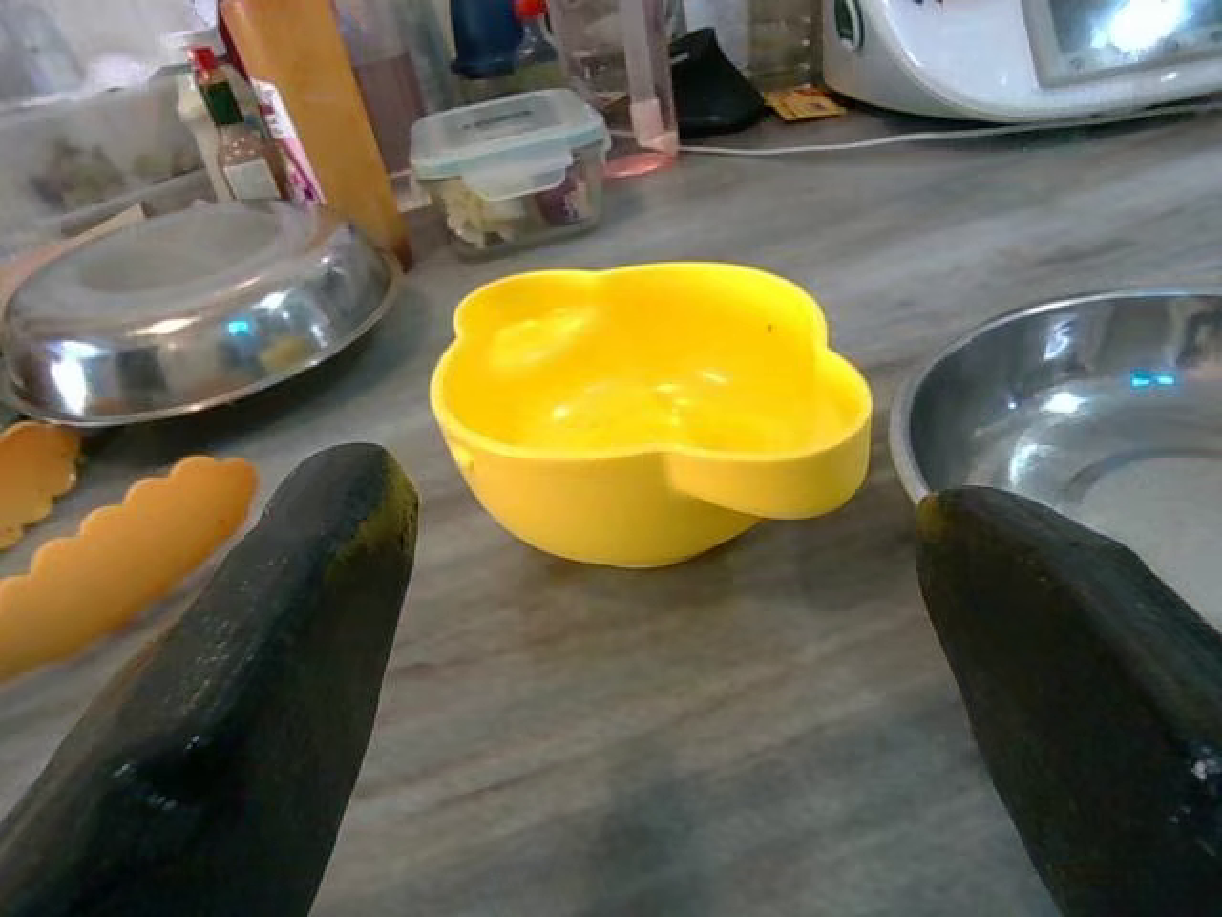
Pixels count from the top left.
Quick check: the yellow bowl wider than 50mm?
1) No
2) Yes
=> 2
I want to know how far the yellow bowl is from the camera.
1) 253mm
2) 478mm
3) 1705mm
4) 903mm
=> 1
